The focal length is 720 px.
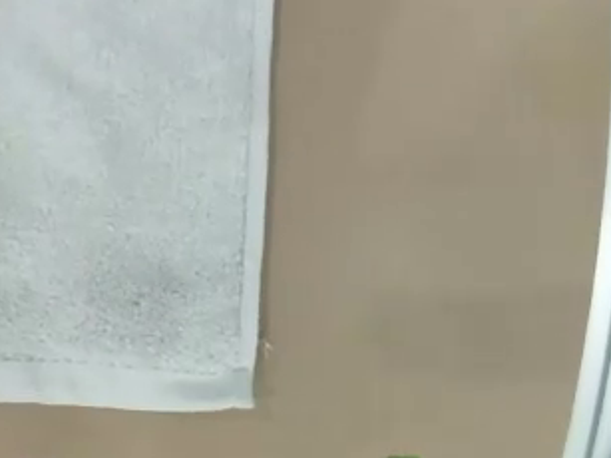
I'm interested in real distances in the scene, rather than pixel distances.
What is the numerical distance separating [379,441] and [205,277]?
10.0 cm

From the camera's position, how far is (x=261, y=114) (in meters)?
0.271

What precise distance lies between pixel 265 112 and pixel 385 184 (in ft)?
0.177

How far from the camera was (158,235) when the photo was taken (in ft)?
0.884

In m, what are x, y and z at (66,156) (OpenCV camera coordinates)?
(-0.089, -0.028, 0.260)

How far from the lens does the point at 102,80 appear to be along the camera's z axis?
26.0cm

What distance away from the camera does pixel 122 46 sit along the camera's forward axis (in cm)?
26.0

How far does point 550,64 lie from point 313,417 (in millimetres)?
176

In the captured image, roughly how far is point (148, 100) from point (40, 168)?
0.048 metres

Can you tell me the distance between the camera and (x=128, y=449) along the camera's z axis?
0.276m

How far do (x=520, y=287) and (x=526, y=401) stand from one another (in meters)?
0.051

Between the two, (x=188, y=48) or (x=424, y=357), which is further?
(x=424, y=357)

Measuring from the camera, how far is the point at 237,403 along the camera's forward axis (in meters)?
0.281

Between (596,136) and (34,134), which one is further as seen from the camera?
(596,136)

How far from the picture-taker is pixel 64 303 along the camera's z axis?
0.872 ft

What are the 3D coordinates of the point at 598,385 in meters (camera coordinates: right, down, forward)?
(0.205, 0.103, 0.467)

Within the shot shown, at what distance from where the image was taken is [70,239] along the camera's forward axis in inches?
10.38

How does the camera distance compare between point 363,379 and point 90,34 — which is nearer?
point 90,34

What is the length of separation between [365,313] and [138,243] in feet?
0.306

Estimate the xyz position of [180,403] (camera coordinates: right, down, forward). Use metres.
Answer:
(-0.049, 0.069, 0.277)

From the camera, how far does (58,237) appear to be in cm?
26.3
